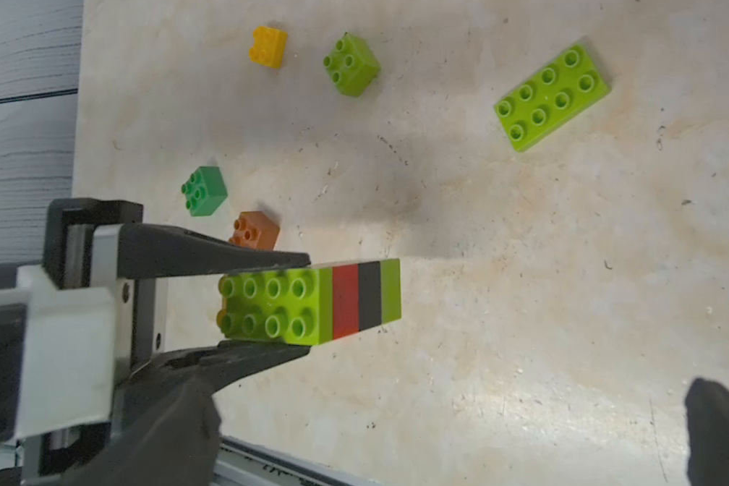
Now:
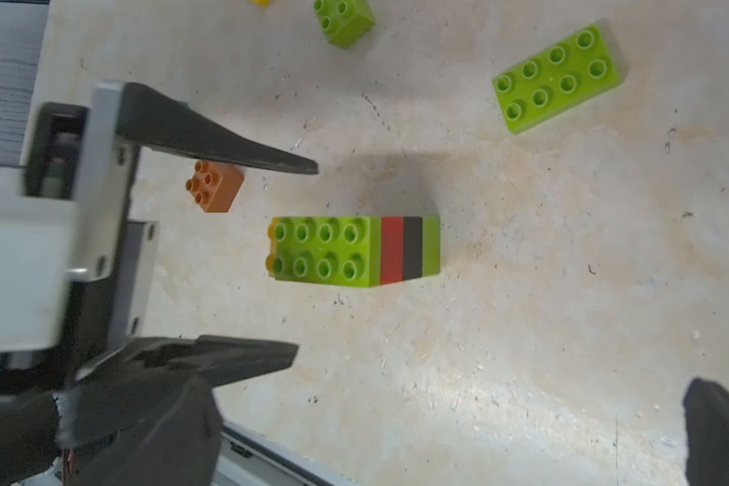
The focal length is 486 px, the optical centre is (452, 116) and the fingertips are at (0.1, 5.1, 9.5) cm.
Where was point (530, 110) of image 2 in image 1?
[531, 129]
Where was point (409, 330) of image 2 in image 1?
[450, 346]
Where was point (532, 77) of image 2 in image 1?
[529, 99]
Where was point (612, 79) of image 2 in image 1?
[600, 90]
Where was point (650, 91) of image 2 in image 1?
[636, 95]
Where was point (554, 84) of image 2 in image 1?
[549, 103]
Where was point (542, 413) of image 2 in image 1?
[582, 404]
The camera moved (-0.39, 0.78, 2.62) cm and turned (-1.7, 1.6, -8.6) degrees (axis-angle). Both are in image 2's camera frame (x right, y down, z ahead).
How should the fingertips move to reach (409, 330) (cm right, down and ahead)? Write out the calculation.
Same point in image 1: (450, 346)
Lens distortion: small
With the camera's turn undone = (450, 346) rotated by (1.7, -1.6, 8.6) degrees = (404, 325)
Shift in x = 404 − 409 = -5 px, too small to triangulate
Depth ≈ 29.1 cm
Right of the camera ≈ -2.5 cm
Down from the camera ≈ 11.9 cm
Offset = (right, down, depth) − fingertips = (-2.5, 11.9, 29.1) − (0.1, 5.1, 9.5) = (-2.6, 6.8, 19.6) cm
Is that point where the fingertips would close? no
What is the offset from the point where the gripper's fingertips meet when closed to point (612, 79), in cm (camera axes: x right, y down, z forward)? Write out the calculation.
Same point in image 1: (600, 90)
Lens distortion: small
With the camera's turn undone = (600, 90) rotated by (1.7, -1.6, 8.6) degrees = (589, 97)
Shift in x = 589 − 612 = -23 px
Pixels from centre = 589 − 452 = 137 px
Depth = (focal length × move right − pixels from centre × move ahead) ÷ shift = (486 × (-0.39) − 137 × 2.62) ÷ (-23) = (-189.54 − 358.94) ÷ (-23) = -548.48 ÷ (-23) = 23.8 cm
Right of the camera = (x − centre x) × depth ÷ focal length = (612 − 452) × 23.8 ÷ 486 = 7.8 cm
Down from the camera = (y − centre y) × depth ÷ focal length = (79 − 116) × 23.8 ÷ 486 = -1.8 cm
Offset = (right, down, depth) − fingertips = (7.8, -1.8, 23.8) − (0.1, 5.1, 9.5) = (7.7, -6.9, 14.3) cm
Is that point where the fingertips would close? no
